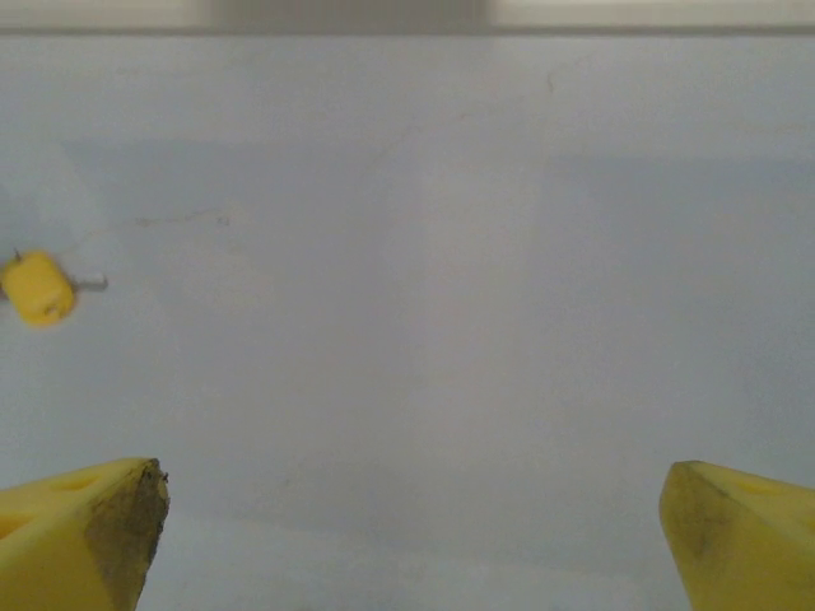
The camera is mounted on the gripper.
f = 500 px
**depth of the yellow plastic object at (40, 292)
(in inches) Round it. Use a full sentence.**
In this image, the depth of the yellow plastic object at (40, 292) is roughly 8 inches.

